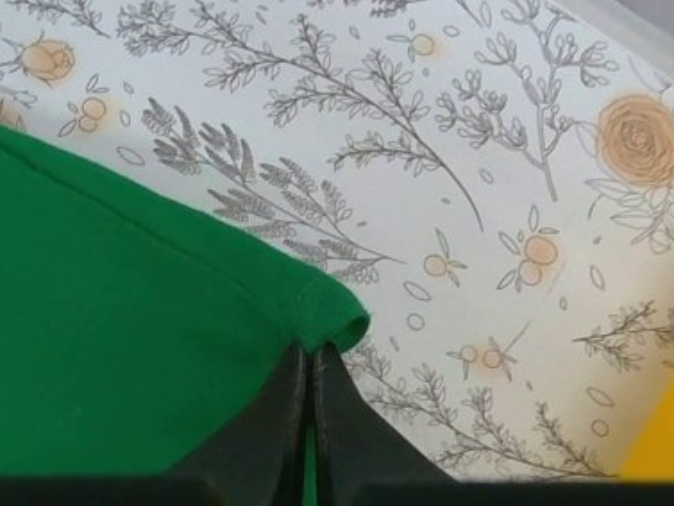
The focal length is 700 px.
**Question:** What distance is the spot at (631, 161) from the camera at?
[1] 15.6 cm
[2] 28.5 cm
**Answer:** [2]

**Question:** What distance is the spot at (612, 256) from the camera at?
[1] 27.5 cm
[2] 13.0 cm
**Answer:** [1]

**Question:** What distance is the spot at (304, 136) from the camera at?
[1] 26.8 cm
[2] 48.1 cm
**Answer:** [1]

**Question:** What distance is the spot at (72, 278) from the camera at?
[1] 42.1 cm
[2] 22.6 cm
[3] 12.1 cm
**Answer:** [2]

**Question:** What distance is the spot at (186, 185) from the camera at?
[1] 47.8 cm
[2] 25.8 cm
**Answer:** [2]

